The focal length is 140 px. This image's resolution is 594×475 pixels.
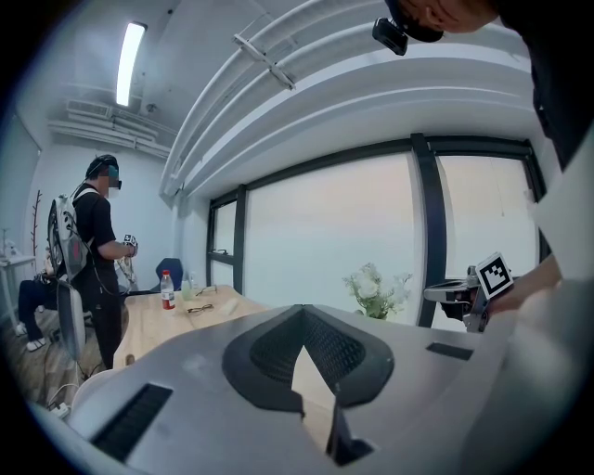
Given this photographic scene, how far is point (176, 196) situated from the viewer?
2015mm

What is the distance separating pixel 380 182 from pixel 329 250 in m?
0.579

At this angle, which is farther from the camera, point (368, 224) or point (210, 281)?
point (210, 281)

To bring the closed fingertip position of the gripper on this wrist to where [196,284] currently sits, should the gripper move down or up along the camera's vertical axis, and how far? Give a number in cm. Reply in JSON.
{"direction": "down", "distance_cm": 27.1}

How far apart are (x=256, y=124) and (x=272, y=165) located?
35.5 centimetres

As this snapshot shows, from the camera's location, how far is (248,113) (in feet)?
2.419

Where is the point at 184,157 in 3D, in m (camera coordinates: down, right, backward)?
(-1.393, -2.004, -1.826)

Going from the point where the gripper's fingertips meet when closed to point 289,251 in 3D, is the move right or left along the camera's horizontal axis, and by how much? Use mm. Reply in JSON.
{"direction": "left", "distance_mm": 101}

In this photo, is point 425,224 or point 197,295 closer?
point 425,224

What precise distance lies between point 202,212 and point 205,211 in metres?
0.056

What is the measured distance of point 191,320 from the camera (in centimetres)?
50.7

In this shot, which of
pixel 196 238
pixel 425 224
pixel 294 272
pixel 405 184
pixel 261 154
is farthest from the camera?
pixel 196 238

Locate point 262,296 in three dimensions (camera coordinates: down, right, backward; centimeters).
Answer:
(60.4, -38.7, -135.0)

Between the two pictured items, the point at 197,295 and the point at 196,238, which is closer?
the point at 197,295

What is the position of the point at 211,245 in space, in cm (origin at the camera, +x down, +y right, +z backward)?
(12.4, -139.1, -198.6)

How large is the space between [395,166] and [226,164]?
5.002 ft

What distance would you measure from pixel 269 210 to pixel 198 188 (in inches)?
52.26

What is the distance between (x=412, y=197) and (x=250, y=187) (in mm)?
1507

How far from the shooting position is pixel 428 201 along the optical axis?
1.861ft

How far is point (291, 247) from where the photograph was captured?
1.174 meters

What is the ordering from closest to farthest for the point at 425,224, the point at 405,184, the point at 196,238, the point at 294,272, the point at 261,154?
the point at 425,224 → the point at 405,184 → the point at 261,154 → the point at 294,272 → the point at 196,238

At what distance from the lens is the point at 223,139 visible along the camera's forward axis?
1103 millimetres

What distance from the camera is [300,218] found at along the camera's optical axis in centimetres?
114.3

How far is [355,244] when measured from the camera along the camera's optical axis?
892 mm

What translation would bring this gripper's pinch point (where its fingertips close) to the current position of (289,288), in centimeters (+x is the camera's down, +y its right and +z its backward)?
(38.4, -10.2, -105.9)

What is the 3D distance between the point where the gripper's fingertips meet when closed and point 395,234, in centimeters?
86.1

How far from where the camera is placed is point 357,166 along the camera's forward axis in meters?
0.895
